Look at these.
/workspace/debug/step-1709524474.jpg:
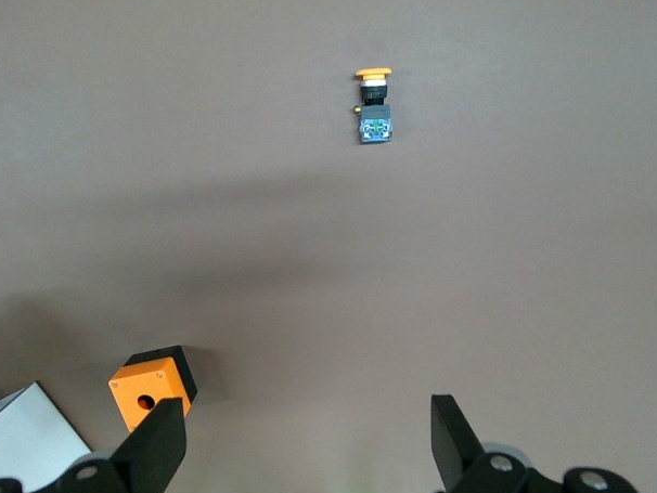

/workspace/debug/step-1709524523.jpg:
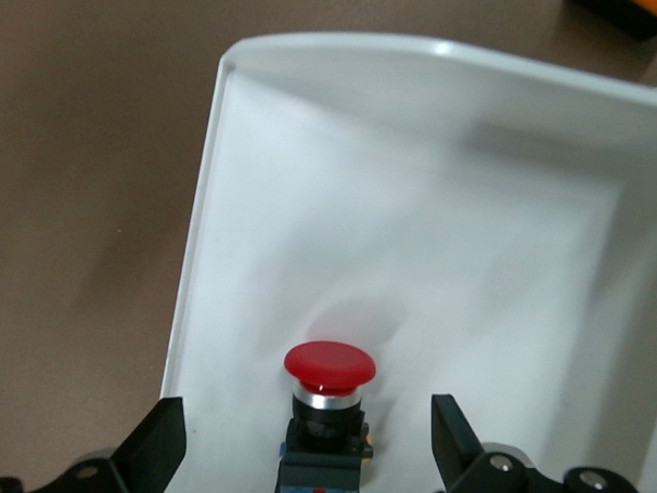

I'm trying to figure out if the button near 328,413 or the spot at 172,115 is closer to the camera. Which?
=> The button near 328,413.
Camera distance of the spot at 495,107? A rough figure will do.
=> Around 166mm.
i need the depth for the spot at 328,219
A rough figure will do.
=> Around 189mm.
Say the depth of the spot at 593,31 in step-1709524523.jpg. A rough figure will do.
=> Around 327mm.
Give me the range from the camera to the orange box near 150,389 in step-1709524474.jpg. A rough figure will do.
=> Around 511mm.
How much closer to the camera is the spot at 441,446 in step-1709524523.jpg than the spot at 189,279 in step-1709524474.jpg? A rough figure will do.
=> 408mm.
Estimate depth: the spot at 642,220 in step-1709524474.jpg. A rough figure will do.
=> Around 515mm.
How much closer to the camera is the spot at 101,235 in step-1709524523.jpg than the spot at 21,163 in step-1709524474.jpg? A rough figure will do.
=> 162mm.
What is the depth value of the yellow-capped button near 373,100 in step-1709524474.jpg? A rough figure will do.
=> Around 457mm.
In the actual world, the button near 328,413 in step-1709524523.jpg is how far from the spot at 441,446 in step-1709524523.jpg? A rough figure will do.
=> Around 50mm.
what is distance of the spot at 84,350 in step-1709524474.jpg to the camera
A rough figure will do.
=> Around 568mm.
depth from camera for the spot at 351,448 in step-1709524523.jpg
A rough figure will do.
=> Around 173mm.
